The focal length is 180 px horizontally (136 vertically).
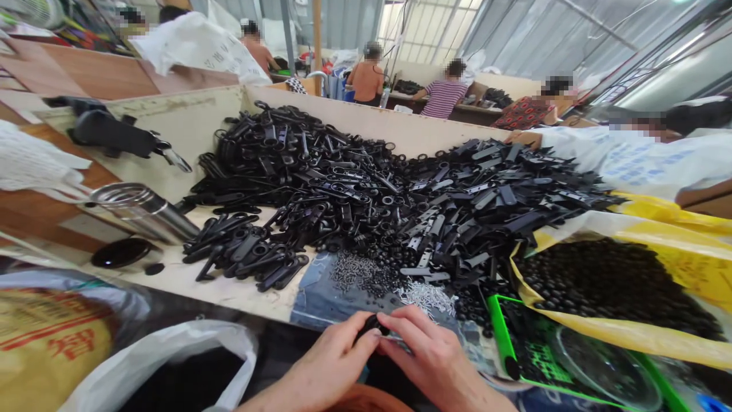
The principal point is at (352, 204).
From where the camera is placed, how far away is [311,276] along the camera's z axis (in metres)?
0.38

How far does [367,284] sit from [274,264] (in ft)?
0.66

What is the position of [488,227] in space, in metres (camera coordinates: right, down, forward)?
(0.311, 0.070, 0.412)

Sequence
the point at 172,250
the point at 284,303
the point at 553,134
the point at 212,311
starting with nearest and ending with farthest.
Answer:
the point at 284,303, the point at 172,250, the point at 553,134, the point at 212,311

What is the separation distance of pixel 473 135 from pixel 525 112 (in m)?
2.04

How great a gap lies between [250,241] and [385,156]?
0.47 m

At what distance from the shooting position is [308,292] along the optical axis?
0.35 metres

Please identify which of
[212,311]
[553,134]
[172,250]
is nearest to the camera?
[172,250]

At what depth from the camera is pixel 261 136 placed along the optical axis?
435 mm

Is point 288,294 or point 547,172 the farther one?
point 547,172

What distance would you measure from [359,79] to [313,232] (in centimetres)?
219.9

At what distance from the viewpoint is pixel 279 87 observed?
0.65 m

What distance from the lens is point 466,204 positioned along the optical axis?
449 mm

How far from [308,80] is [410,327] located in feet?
3.93

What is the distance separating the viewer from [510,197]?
1.302 ft

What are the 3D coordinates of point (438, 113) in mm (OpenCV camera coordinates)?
(889, -1254, 1866)

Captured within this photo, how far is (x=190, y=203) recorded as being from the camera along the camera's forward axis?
0.47 m

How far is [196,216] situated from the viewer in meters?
0.45

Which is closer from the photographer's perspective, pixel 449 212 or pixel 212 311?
pixel 449 212

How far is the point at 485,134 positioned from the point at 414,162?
0.643 ft

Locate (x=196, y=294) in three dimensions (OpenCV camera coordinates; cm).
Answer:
(-28.5, 21.6, 32.8)

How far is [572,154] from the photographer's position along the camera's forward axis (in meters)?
0.45
